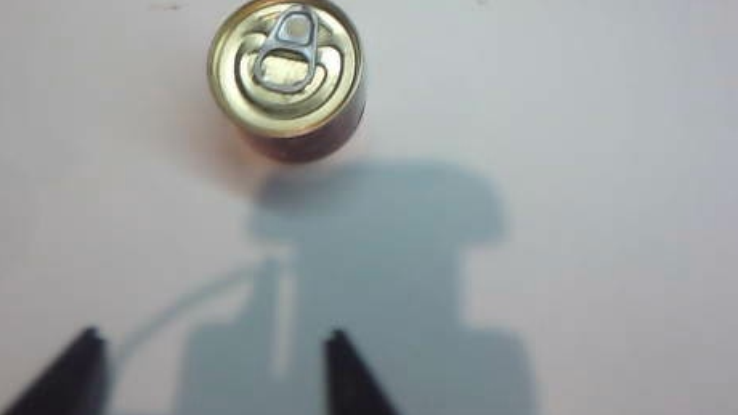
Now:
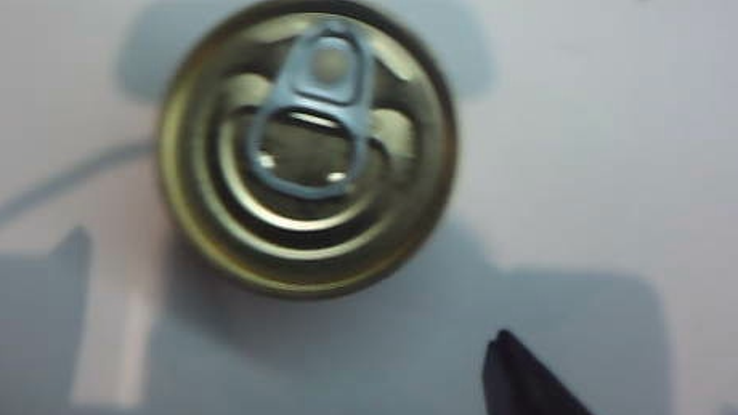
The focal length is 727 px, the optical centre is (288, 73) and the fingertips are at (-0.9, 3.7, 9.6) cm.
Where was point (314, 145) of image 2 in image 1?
[290, 66]
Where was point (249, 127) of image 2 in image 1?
[256, 59]
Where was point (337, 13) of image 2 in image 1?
[300, 3]
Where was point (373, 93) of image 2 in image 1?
[319, 39]
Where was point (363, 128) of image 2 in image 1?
[314, 56]
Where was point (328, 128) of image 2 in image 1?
[296, 57]
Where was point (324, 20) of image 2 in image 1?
[294, 6]
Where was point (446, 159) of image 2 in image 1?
[355, 68]
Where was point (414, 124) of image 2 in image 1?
[340, 54]
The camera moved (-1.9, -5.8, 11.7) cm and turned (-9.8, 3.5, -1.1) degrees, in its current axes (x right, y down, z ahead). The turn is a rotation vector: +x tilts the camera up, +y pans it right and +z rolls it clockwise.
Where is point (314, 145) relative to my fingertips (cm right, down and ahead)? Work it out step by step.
Same point in image 1: (290, 66)
Lens distortion: small
Without the rotation = (290, 66) rotated by (9.8, -3.5, 1.1) degrees = (246, -60)
Disparity in y = -60 - 145 = -205 px
Pixels from centre = -60 - 73 = -133 px
Depth = (focal length × move down - pixels from centre × move ahead) / disparity = (727 × (-5.8) - (-133) × 11.7) / (-205) = (-4216.6 - (-1556.1)) / (-205) = -2660.5 / (-205) = 13.0 cm
Right of the camera = (x - centre x) × depth / focal length = (314 - 288) × 13.0 / 727 = 0.5 cm
Down from the camera = (y - centre y) × depth / focal length = (145 - 73) × 13.0 / 727 = 1.3 cm
From the fingertips = (right, down, depth) - fingertips = (0.5, 1.3, 13.0) - (-0.9, 3.7, 9.6) = (1.4, -2.4, 3.4) cm
Between the fingers? no
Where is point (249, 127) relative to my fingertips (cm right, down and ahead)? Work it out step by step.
Same point in image 1: (256, 59)
Lens distortion: small
Without the rotation = (256, 59) rotated by (9.8, -3.5, 1.1) degrees = (212, -68)
Disparity in y = -68 - 127 = -195 px
Pixels from centre = -68 - 73 = -141 px
Depth = (focal length × move down - pixels from centre × move ahead) / disparity = (727 × (-5.8) - (-141) × 11.7) / (-195) = (-4216.6 - (-1649.7)) / (-195) = -2566.9 / (-195) = 13.2 cm
Right of the camera = (x - centre x) × depth / focal length = (249 - 288) × 13.2 / 727 = -0.7 cm
Down from the camera = (y - centre y) × depth / focal length = (127 - 73) × 13.2 / 727 = 1.0 cm
From the fingertips = (right, down, depth) - fingertips = (-0.7, 1.0, 13.2) - (-0.9, 3.7, 9.6) = (0.2, -2.7, 3.6) cm
Between the fingers? no
